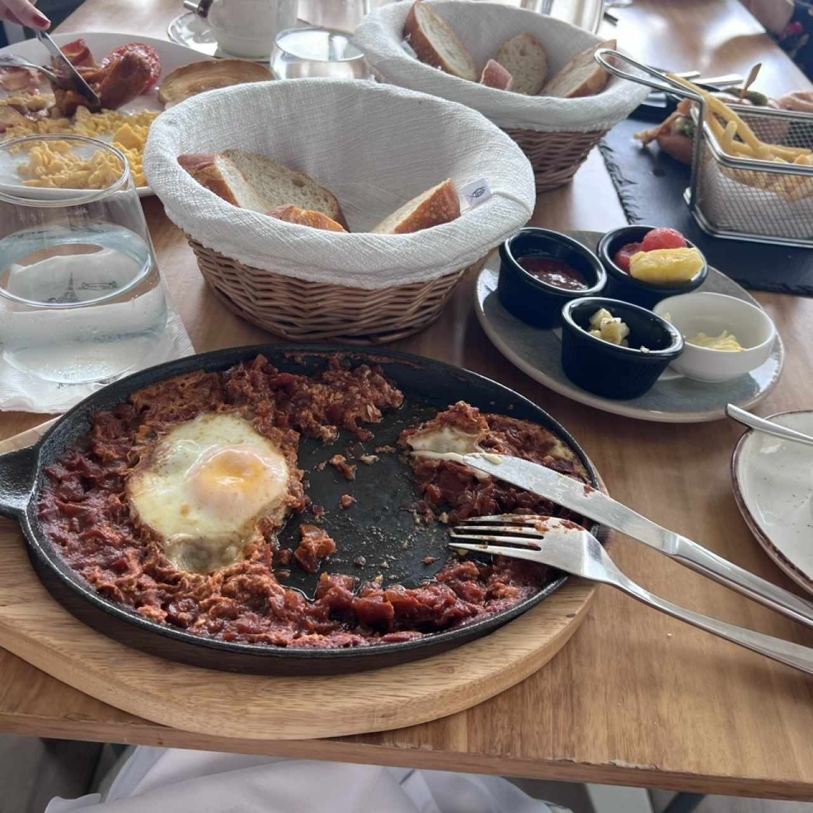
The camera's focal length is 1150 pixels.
Query: Depth reading at the white ceramic plate at (653,403)?
[a] 108.7 centimetres [b] 60.4 centimetres
Result: [b] 60.4 centimetres
Query: For this image, determine the depth of the fried egg in skillet at (209,490).
[a] 24.7 centimetres [b] 51.9 centimetres [c] 11.7 centimetres
Result: [b] 51.9 centimetres
Query: How far should the jaws open to grab the black ramekin at (613,357)?
[a] 16.9 centimetres [b] 10.1 centimetres [c] 3.6 centimetres [d] 6.0 centimetres
Result: [d] 6.0 centimetres
